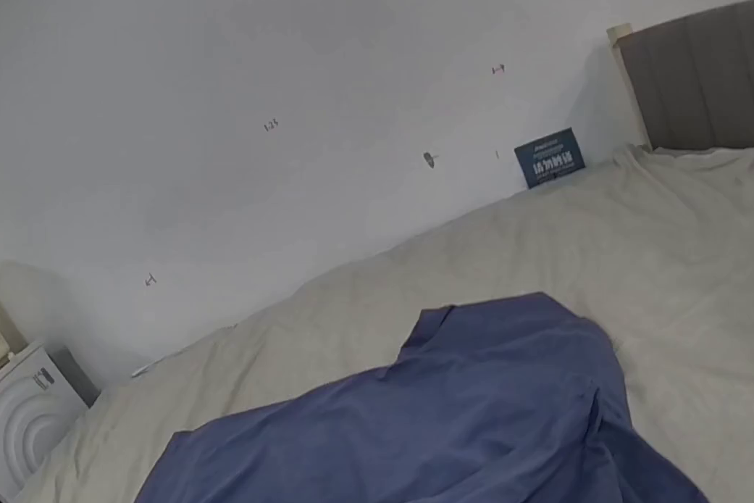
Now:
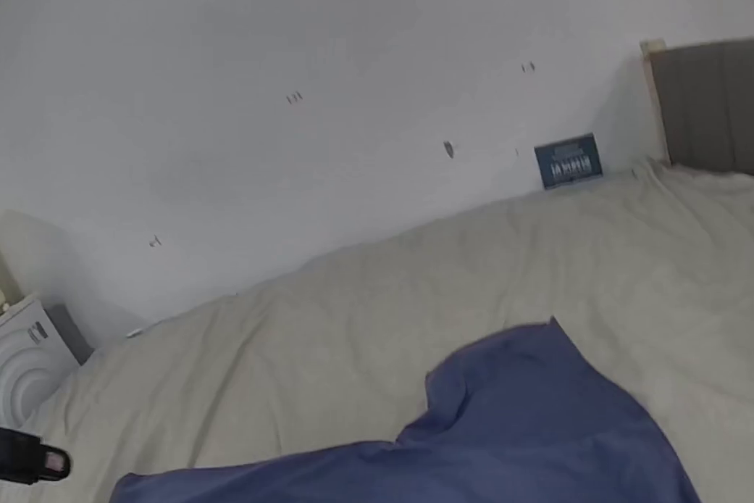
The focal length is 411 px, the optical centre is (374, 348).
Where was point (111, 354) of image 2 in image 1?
[117, 394]
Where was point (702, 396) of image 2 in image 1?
[699, 380]
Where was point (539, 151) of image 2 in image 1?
[519, 151]
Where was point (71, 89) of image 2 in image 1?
[54, 137]
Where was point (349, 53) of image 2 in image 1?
[320, 76]
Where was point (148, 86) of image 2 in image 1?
[128, 127]
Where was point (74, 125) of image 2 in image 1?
[61, 172]
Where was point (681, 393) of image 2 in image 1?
[676, 379]
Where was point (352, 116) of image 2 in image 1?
[330, 137]
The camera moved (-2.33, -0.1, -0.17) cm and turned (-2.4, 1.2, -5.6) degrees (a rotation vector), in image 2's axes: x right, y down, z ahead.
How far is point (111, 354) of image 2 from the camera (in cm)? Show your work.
In image 1: (117, 394)
Lens distortion: too large to triangulate
Depth by eye ≈ 119.6 cm
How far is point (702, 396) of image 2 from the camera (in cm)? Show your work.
In image 1: (699, 380)
Lens distortion: too large to triangulate
Depth by eye ≈ 28.4 cm
